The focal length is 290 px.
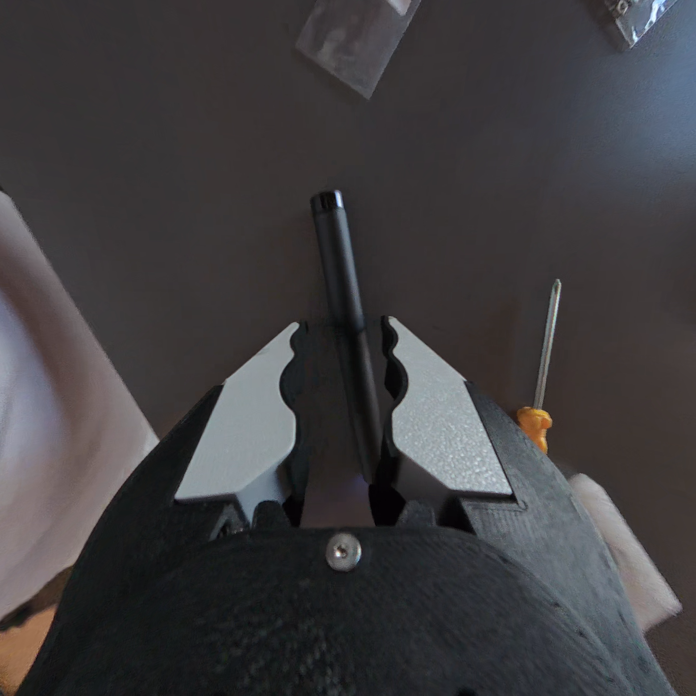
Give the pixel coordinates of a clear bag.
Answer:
(356, 49)

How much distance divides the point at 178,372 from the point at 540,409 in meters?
0.209

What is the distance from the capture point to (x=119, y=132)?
0.137m

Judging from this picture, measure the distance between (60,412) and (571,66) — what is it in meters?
0.316

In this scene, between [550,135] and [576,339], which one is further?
[576,339]

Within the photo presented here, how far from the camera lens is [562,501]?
0.201 ft

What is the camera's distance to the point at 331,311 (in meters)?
0.152

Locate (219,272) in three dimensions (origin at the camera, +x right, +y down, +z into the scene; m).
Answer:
(-0.067, -0.039, 0.152)

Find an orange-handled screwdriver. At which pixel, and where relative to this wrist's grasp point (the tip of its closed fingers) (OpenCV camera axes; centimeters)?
(544, 361), offset (11.7, 2.1, 1.8)

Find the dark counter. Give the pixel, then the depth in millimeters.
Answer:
[150, 150], 140 millimeters

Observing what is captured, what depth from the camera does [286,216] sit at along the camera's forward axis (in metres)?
0.150

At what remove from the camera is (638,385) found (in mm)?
183

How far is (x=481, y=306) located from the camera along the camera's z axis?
167mm

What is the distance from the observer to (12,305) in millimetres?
144

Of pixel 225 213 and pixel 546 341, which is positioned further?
pixel 546 341

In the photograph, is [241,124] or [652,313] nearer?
[241,124]

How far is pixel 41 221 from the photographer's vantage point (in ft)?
0.461

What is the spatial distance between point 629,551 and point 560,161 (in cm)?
24.4

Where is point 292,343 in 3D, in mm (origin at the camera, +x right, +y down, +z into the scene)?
(-22, -2, 116)

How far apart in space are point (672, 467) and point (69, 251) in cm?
37.8
